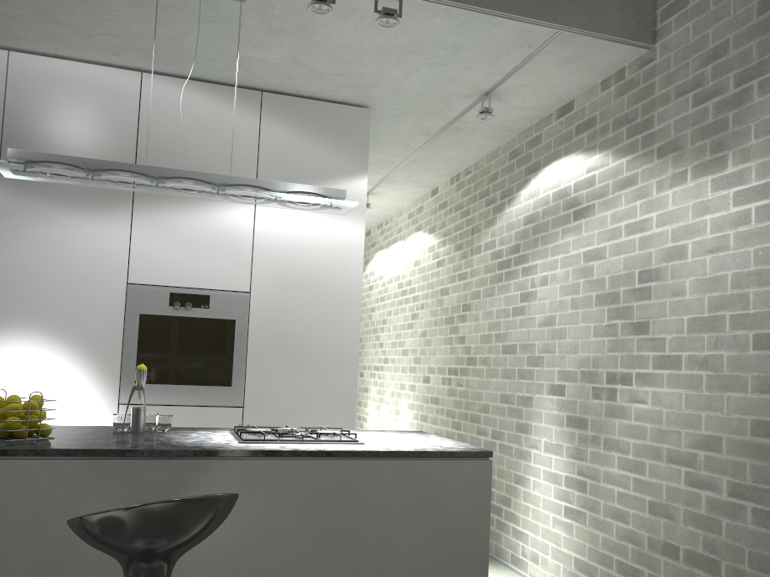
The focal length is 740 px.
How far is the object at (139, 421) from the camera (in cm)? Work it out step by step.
Edge pixels: (138, 406), (137, 433)
True span ≈ 11.4 cm
Span in the image = sqrt((138 - 137)^2 + (433 - 406)^2) = 27 px
Depth = focal length * true span / span in the image = 740 * 11.4 / 27 = 312.4 cm
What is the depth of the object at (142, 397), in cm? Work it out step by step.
Edge pixels: (138, 364), (134, 432)
True span ≈ 28.4 cm
Span in the image = sqrt((138 - 134)^2 + (432 - 364)^2) = 68 px
Depth = focal length * true span / span in the image = 740 * 28.4 / 68 = 309.1 cm
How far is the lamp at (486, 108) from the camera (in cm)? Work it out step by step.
Edge pixels: (486, 94), (489, 120)
True span ≈ 16.1 cm
Span in the image = sqrt((489 - 486)^2 + (120 - 94)^2) = 26 px
Depth = focal length * true span / span in the image = 740 * 16.1 / 26 = 458.2 cm
